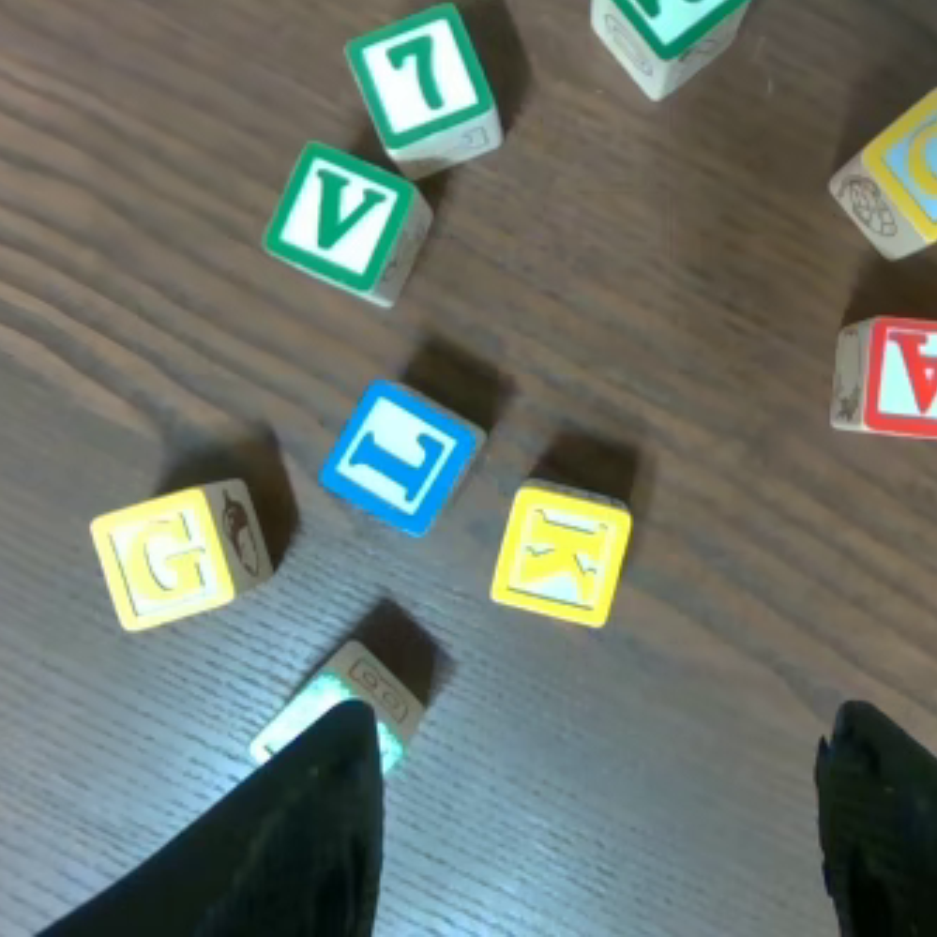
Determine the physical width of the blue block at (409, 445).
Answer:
Best guess: 31mm.
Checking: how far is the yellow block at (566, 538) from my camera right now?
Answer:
Approximately 228mm.
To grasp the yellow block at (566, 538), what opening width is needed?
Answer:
Looks like 29mm.
